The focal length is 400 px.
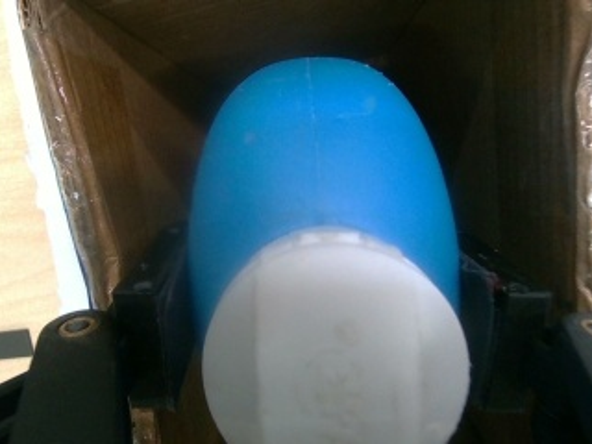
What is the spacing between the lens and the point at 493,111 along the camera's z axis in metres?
0.100

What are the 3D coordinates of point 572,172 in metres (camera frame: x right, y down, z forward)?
(0.049, -0.009, 0.074)

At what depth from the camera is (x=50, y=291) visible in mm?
277

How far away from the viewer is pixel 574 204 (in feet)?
0.246

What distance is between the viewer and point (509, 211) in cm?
8.2

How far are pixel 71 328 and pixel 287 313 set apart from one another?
3.7cm

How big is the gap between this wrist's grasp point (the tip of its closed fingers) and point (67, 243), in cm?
21.3

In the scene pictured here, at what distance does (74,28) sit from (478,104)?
98 mm

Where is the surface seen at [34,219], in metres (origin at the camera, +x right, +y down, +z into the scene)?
(-0.182, -0.002, 0.268)

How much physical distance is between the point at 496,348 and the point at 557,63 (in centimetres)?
5.2

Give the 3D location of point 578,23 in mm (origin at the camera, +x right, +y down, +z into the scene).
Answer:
(47, -33, 69)

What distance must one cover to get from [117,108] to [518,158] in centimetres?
9.3

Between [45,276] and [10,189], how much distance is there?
0.065m

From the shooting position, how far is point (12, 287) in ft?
0.920

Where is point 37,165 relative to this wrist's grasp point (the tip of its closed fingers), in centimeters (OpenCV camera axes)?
(-17.0, -4.4, 13.6)

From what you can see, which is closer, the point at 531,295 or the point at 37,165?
the point at 531,295

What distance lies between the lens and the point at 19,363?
0.963 ft

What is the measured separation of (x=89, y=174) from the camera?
6.6 cm

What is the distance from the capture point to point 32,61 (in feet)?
0.234

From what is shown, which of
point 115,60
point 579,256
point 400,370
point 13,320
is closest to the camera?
point 400,370

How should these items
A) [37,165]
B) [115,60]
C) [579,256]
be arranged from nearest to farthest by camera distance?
1. [579,256]
2. [115,60]
3. [37,165]

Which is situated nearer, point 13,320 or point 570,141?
point 570,141

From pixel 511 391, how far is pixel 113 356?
7.0cm

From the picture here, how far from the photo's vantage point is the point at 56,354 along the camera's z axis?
59 mm

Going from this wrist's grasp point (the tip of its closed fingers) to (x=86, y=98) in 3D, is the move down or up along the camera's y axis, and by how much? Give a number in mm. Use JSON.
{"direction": "up", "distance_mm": 33}

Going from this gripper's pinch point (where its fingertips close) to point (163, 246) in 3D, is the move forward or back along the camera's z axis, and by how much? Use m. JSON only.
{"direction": "back", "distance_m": 0.031}
